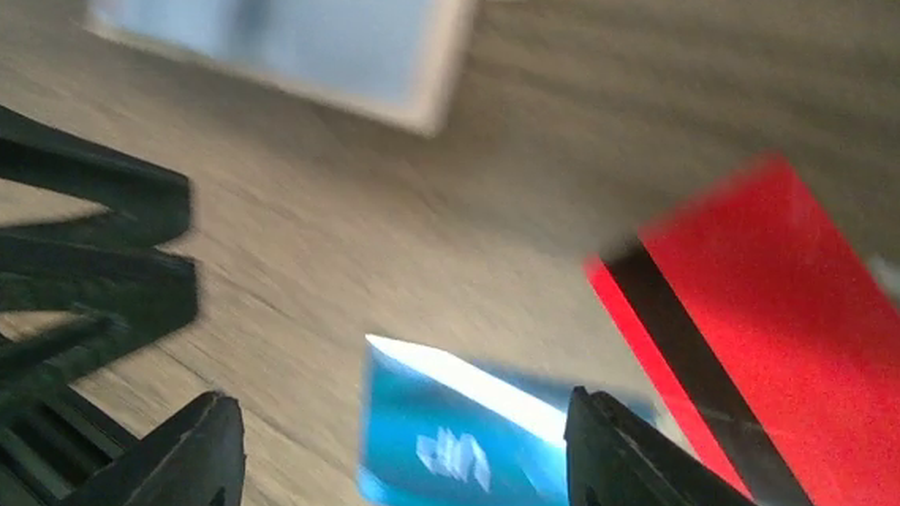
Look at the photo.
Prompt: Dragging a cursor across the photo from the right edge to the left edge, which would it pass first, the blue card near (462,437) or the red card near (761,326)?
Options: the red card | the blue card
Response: the red card

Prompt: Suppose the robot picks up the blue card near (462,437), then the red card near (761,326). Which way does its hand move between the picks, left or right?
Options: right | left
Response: right

